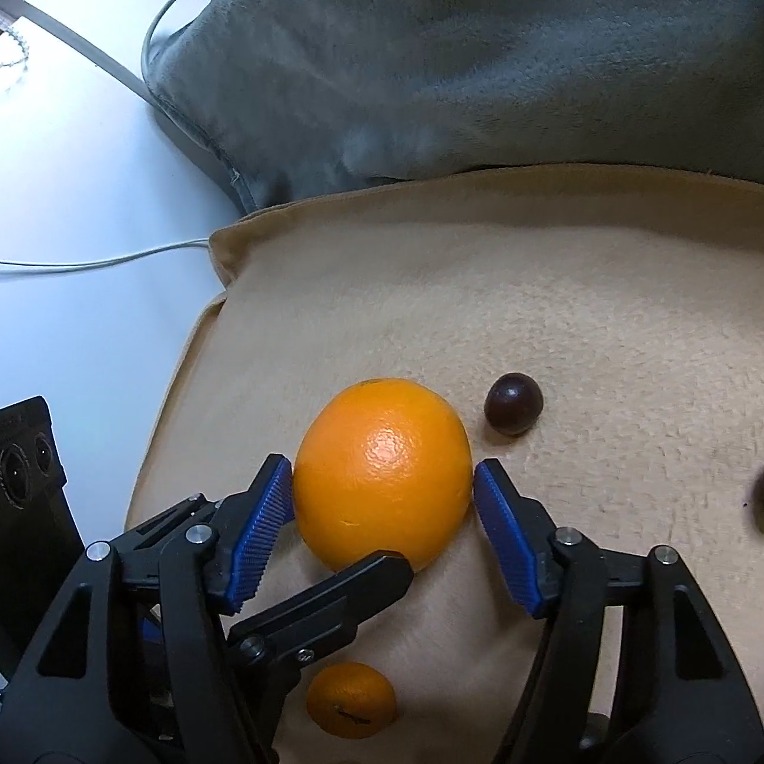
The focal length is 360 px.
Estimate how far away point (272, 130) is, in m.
0.208
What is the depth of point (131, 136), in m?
0.202
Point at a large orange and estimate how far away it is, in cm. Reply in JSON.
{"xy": [384, 460], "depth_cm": 10.2}
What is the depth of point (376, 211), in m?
0.218
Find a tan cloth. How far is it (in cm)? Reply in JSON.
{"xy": [675, 311], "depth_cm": 10.7}
